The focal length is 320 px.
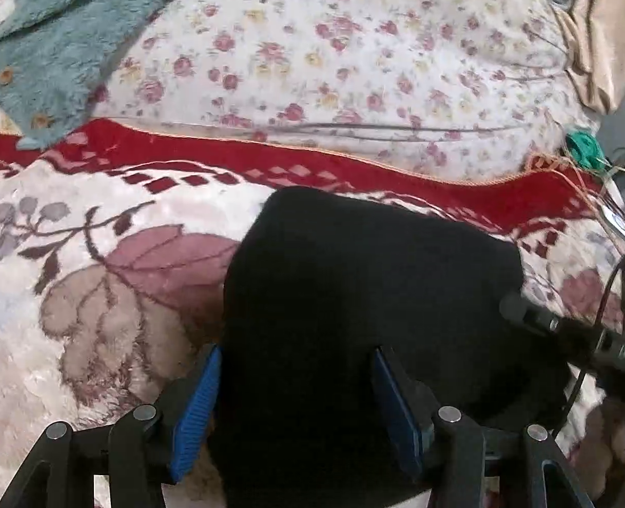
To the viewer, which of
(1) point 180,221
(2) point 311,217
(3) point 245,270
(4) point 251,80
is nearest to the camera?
(3) point 245,270

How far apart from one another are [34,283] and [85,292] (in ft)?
0.14

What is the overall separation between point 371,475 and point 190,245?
0.18 metres

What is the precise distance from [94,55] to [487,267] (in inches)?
17.96

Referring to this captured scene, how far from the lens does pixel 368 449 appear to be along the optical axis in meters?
0.11

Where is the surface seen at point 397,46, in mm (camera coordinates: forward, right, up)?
(400, 134, 321)

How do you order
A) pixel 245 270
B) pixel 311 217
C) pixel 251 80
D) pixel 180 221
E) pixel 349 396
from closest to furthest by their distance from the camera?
pixel 349 396 → pixel 245 270 → pixel 311 217 → pixel 180 221 → pixel 251 80

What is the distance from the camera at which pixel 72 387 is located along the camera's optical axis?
11.6cm

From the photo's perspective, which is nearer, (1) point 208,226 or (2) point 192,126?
(1) point 208,226

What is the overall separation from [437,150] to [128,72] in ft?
1.50

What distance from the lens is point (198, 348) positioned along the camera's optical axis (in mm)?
158

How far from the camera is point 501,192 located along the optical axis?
485mm

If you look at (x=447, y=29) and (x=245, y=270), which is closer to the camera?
(x=245, y=270)

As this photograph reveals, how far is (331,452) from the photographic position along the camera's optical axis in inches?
4.19

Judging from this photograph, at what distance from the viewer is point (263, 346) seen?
11.7 centimetres

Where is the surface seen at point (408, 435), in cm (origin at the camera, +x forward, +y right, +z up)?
(6.9, 2.5, -4.6)

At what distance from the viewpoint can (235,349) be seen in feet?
0.38

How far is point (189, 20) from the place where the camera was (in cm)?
30.5

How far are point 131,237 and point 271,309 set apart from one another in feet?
0.45

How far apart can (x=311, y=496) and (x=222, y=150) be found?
1.121ft

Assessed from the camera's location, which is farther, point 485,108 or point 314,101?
point 485,108

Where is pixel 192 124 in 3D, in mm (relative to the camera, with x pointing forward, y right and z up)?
(359, -150, 168)

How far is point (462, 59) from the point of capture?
0.44 metres
